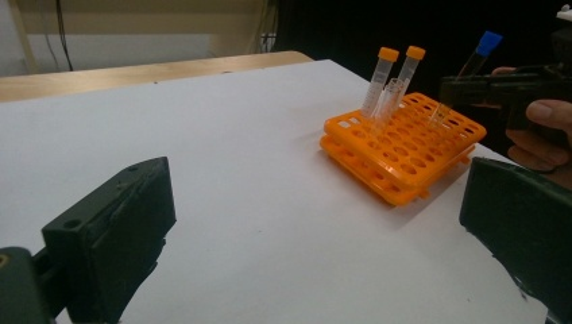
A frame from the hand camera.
So how far away from us is point column 440, row 269 in this picture? Tell me briefly. Answer: Point column 440, row 269 sits 27.1 cm from the camera.
What's the camera depth reading for point column 47, row 18? Tell me briefly. Answer: The camera depth at point column 47, row 18 is 119.4 cm.
How far is point column 62, row 135 from where the picture was taken? Use a full sentence. Answer: The distance from the camera to point column 62, row 135 comes out to 29.6 cm.
How far off is point column 356, row 232 from whoever took this picture? Answer in a sentence. Answer: Point column 356, row 232 has a depth from the camera of 28.5 cm.
What's nearer the camera in this picture, point column 112, row 112 or point column 300, row 258? Answer in a sentence. Answer: Checking point column 112, row 112 against point column 300, row 258, the one with less depth is point column 300, row 258.
Range to point column 343, row 150? Answer in a sentence. Answer: The estimated depth of point column 343, row 150 from the camera is 34.9 cm.
How far is point column 62, row 135 away from point column 440, row 269? Answer in a sentence. Answer: A string stretched from point column 62, row 135 to point column 440, row 269 would measure 39.4 cm.
